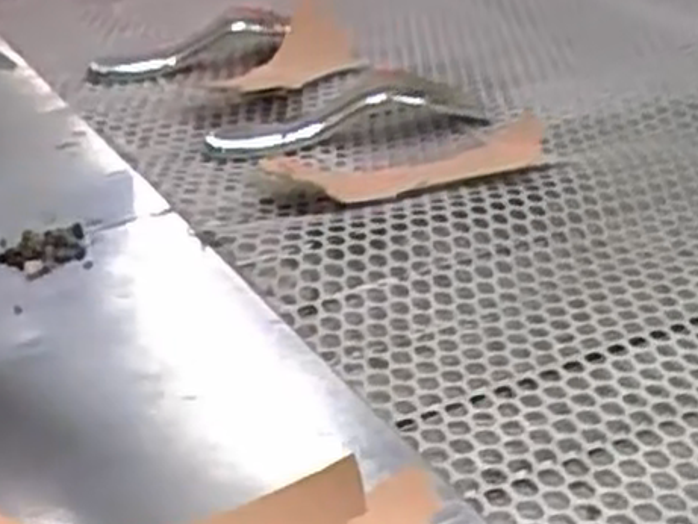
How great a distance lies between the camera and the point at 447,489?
490mm

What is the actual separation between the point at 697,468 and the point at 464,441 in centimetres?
11.1

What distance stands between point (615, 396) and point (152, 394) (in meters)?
0.235

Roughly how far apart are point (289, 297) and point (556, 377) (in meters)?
0.161

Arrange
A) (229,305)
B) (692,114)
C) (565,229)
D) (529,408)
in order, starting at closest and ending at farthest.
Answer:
(529,408) → (229,305) → (565,229) → (692,114)

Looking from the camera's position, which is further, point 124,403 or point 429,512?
point 124,403

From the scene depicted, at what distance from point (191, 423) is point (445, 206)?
0.296 meters

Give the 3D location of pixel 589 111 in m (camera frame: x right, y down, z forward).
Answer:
(0.204, -0.127, 0.953)

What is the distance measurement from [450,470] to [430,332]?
13.2cm

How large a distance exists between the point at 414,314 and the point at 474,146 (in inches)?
9.67

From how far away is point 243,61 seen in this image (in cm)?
109.1

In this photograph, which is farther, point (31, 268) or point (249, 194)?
point (249, 194)

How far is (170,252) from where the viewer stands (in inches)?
26.93

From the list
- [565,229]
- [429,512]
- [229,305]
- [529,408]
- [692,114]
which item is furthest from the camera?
[692,114]

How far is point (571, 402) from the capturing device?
0.569 m

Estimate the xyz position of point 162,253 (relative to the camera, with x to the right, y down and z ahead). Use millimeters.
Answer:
(-113, -5, 683)

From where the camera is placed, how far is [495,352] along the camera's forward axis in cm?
62.0

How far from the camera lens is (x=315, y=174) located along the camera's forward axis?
79.3 centimetres

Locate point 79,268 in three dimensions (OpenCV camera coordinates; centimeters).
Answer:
(-16.1, 0.5, 67.4)

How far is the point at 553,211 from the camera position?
29.52 inches

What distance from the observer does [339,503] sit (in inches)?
16.55

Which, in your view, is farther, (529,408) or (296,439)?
(529,408)

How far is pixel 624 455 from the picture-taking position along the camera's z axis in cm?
52.4
